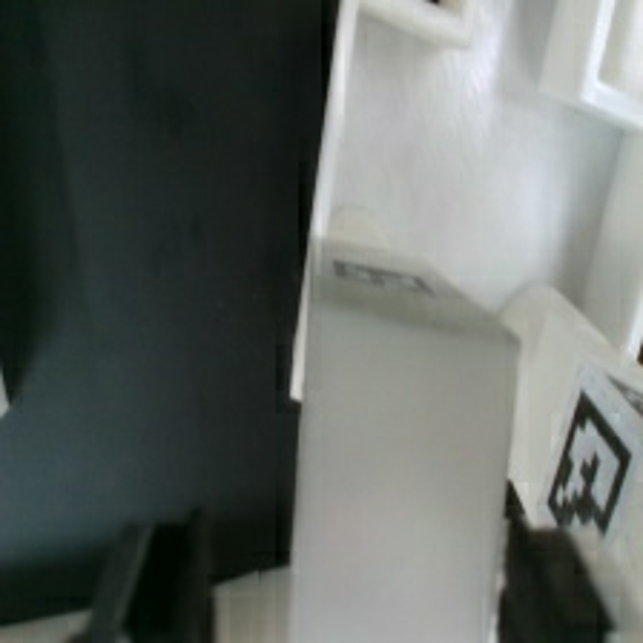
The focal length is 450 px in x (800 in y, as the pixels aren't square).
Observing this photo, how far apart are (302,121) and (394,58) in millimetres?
32

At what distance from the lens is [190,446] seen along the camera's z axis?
171 millimetres

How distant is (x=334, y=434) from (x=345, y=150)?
94 mm

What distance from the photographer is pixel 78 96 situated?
14.8 cm

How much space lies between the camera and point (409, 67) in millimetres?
148

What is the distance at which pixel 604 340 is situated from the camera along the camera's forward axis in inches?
5.29

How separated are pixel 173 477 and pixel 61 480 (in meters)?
0.042

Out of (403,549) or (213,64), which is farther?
(213,64)

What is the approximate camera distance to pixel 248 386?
6.60 inches

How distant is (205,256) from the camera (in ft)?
0.520

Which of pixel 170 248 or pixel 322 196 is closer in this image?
pixel 322 196

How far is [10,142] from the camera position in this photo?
0.493 feet

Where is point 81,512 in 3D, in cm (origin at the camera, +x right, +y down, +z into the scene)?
(-9.4, 4.2, 17.5)

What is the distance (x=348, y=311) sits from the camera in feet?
0.211

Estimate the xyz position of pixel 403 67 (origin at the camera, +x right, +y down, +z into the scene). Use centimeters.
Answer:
(2.5, -4.6, 14.8)

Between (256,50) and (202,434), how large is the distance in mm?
81

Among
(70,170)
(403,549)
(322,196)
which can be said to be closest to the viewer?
(403,549)

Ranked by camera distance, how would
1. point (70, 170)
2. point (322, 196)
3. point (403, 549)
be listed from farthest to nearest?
1. point (70, 170)
2. point (322, 196)
3. point (403, 549)

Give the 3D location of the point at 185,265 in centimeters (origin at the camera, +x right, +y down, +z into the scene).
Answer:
(-4.9, -1.0, 15.9)

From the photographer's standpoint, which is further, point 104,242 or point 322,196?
point 104,242

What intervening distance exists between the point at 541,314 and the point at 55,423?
170 millimetres

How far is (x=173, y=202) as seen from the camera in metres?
0.155

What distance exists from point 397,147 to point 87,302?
0.112 metres
